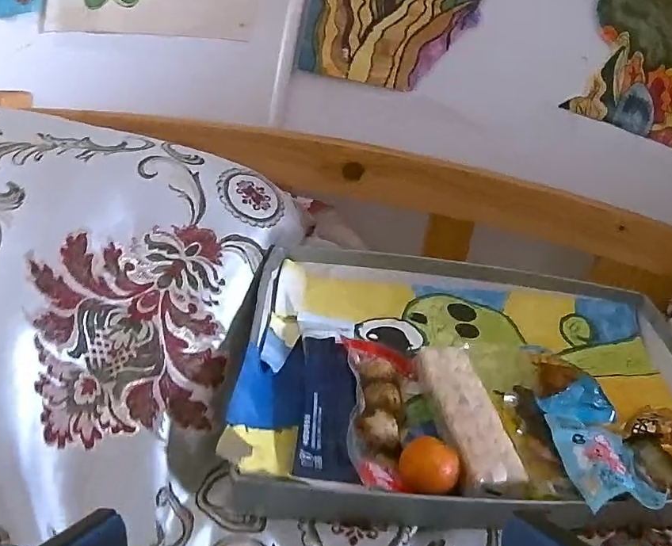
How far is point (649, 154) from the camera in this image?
0.60 m

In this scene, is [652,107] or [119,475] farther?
[652,107]

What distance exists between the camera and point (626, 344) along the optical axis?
481 millimetres

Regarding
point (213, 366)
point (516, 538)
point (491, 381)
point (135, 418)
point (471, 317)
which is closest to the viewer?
point (516, 538)

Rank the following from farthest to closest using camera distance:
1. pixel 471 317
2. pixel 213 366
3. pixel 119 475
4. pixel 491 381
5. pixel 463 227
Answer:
pixel 463 227 → pixel 471 317 → pixel 491 381 → pixel 213 366 → pixel 119 475

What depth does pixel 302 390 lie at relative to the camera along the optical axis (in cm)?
37.2

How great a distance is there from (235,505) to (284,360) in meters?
0.12

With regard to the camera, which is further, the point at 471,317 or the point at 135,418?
the point at 471,317

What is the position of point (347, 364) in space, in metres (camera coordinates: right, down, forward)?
(0.008, 0.061, 0.389)

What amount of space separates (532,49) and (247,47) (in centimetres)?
30.5

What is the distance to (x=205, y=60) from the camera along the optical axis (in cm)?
61.0

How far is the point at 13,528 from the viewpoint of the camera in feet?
0.74

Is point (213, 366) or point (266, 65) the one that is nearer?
point (213, 366)

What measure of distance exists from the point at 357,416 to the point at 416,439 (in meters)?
0.04

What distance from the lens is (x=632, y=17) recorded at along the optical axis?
0.56m

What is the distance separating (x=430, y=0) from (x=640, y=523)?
0.53 meters

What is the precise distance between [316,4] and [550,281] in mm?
370

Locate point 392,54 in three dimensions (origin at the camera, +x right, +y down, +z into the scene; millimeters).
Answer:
(61, -236, 598)

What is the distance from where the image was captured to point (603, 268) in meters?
0.58

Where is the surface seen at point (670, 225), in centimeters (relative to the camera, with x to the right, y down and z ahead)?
(36.0, -6.4, 56.2)

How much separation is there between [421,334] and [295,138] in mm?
234

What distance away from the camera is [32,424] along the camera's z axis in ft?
0.91

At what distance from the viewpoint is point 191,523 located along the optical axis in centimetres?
28.4
